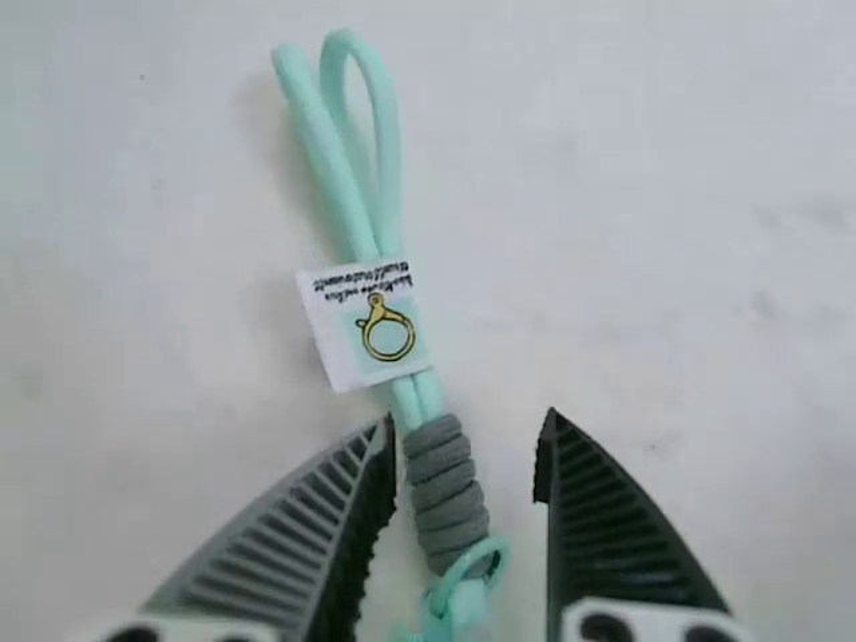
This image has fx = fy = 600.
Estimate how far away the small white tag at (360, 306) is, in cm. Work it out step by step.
Physical size ≈ 2.9 cm
Endpoints: (350, 263), (378, 382)
Size in the image = √((378 − 350)² + (382 − 263)²) = 122 px
Distance = focal length × physical size / size in the image = 600 × 2.9 / 122 = 14.3 cm
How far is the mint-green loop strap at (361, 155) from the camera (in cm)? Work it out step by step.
Physical size ≈ 5.4 cm
Endpoints: (322, 46), (397, 255)
Size in the image = √((397 − 322)² + (255 − 46)²) = 222 px
Distance = focal length × physical size / size in the image = 600 × 5.4 / 222 = 14.6 cm
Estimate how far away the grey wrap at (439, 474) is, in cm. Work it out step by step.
Physical size ≈ 3.1 cm
Endpoints: (427, 424), (460, 554)
Size in the image = √((460 − 427)² + (554 − 424)²) = 134 px
Distance = focal length × physical size / size in the image = 600 × 3.1 / 134 = 13.9 cm
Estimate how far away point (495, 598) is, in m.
0.153
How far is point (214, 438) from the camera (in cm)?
15.9
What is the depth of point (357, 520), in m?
0.101
